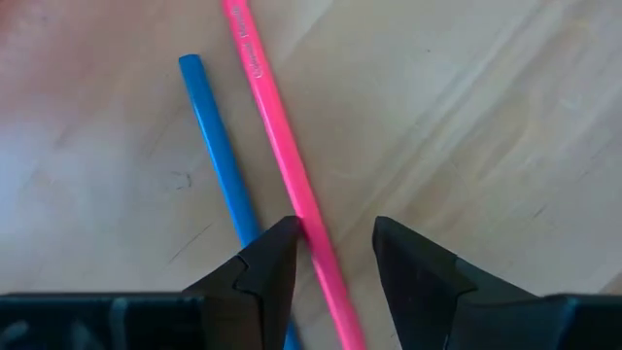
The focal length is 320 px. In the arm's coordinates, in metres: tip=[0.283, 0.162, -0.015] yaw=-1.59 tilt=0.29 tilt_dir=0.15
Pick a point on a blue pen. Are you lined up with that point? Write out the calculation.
Blue pen: at (219, 155)
Going straight down, the gripper lands at: (341, 231)
Offset right in the picture: about -0.042 m
Offset up in the picture: about 0.027 m
Picture right, in the arm's axes = (cos(yaw), sin(yaw)) = (cos(-1.59), sin(-1.59)) = (-0.019, -1.000)
Picture up, in the arm's axes = (-sin(yaw), cos(yaw)) = (1.000, -0.019)
Move = offset right * picture right + offset up * picture up = -0.042 * (-0.019, -1.000) + 0.027 * (1.000, -0.019) = (0.028, 0.041) m
New position = tip + move = (0.283, 0.162) + (0.028, 0.041) = (0.311, 0.203) m
Distance to move = sqrt(0.028^2 + 0.041^2) = 0.050 m
Lined up (within 0.02 m)? 0.050 >= 0.02, so no
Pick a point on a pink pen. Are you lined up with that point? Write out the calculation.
Pink pen: at (282, 159)
Going straight down, the gripper lands at: (341, 231)
Offset right in the picture: about -0.019 m
Offset up in the picture: about 0.025 m
Picture right, in the arm's axes = (cos(yaw), sin(yaw)) = (cos(-1.59), sin(-1.59)) = (-0.019, -1.000)
Picture up, in the arm's axes = (-sin(yaw), cos(yaw)) = (1.000, -0.019)
Move = offset right * picture right + offset up * picture up = -0.019 * (-0.019, -1.000) + 0.025 * (1.000, -0.019) = (0.025, 0.019) m
New position = tip + move = (0.283, 0.162) + (0.025, 0.019) = (0.308, 0.181) m
Distance to move = sqrt(0.025^2 + 0.019^2) = 0.031 m
Lined up (within 0.02 m)? 0.031 >= 0.02, so no
